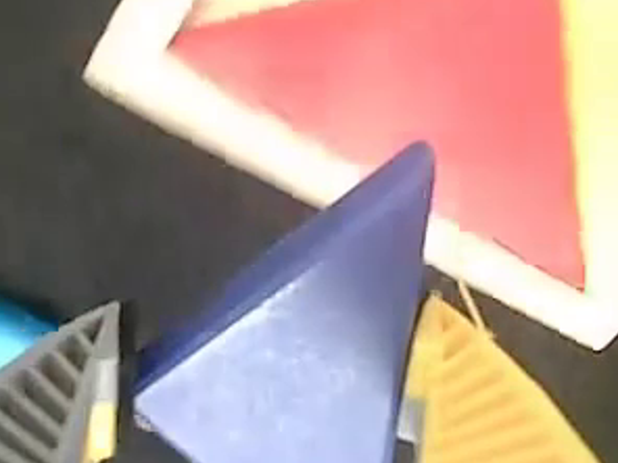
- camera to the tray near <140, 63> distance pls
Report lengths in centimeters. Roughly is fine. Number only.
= 18
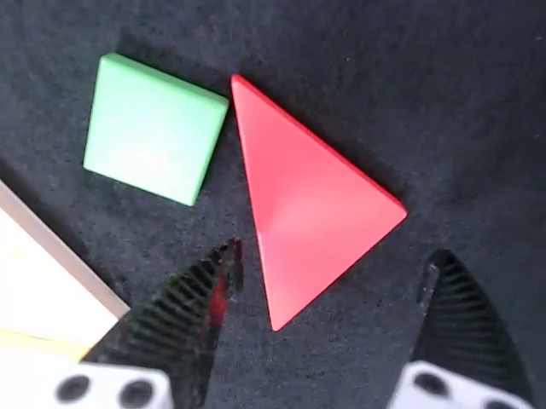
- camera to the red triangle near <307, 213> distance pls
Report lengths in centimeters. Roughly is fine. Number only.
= 13
